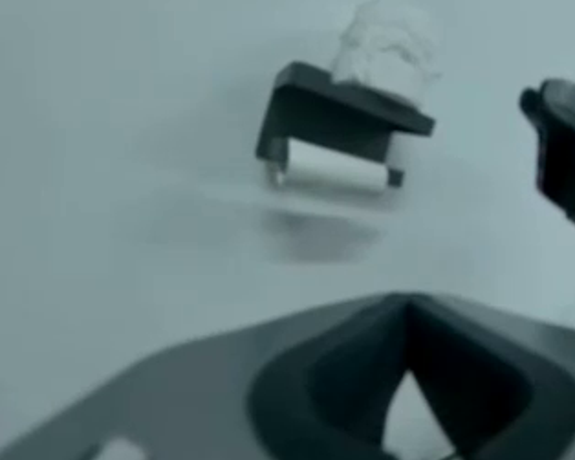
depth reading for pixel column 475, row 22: 0.302m
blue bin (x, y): Blue bin not found
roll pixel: column 389, row 46
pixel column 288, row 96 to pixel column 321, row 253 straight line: 0.206m
